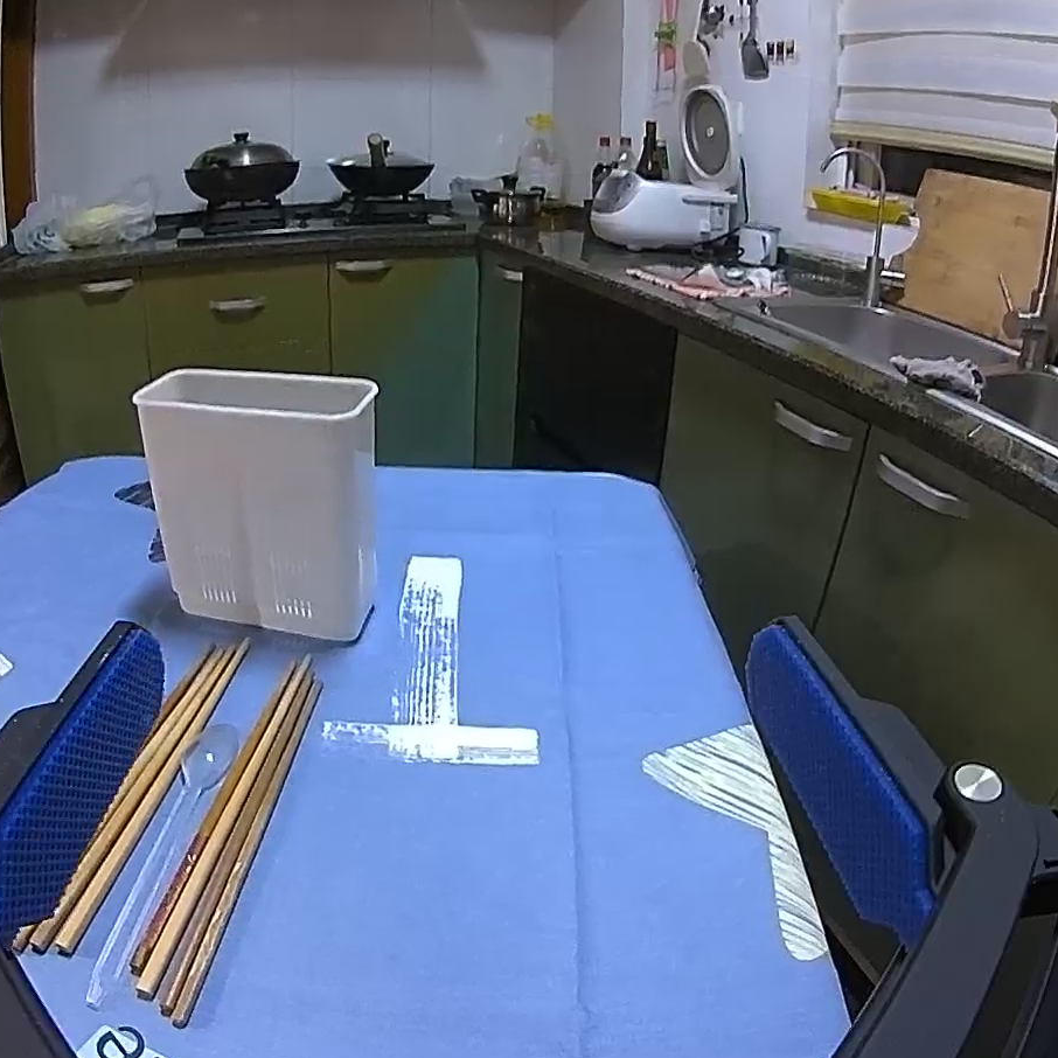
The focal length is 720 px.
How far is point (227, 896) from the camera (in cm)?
26.3
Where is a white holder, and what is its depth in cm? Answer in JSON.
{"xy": [266, 506], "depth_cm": 41.2}
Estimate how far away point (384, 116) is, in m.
2.154
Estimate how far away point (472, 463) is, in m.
2.104
